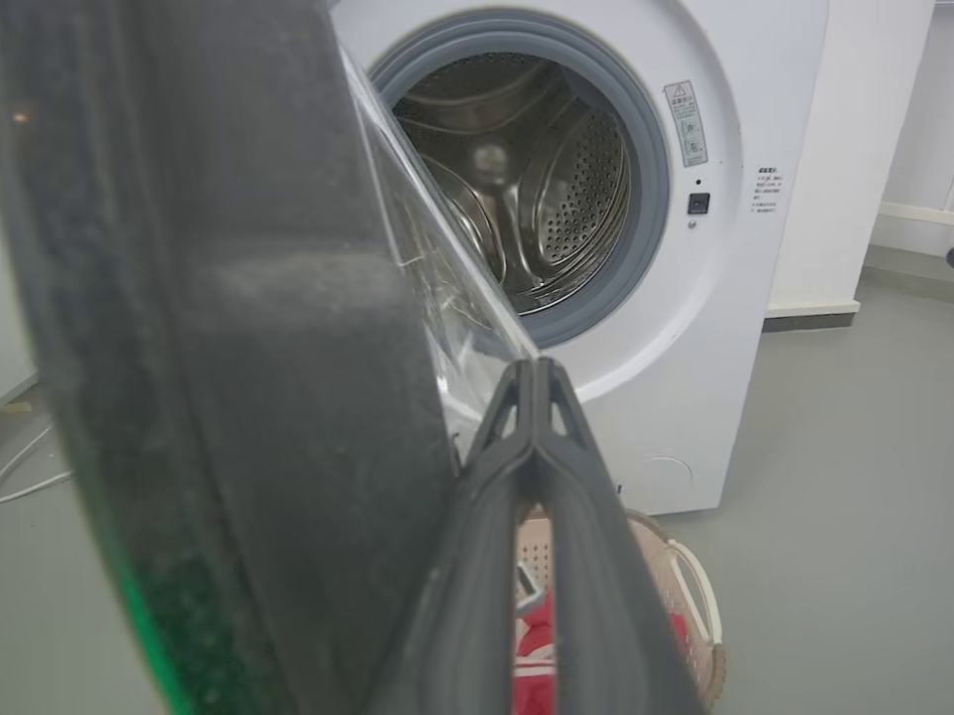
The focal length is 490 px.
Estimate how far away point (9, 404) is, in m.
1.046
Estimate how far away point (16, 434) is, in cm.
96.1
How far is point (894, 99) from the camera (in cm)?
106.5
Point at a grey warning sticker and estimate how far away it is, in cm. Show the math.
Location: (682, 100)
Edges: (676, 83), (698, 163)
Size in the image = √((698 - 676)² + (163 - 83)²) = 83 px
True size ≈ 8.0 cm
Depth = focal length × true size / size in the image = 490 × 8.0 / 83 = 47.2 cm
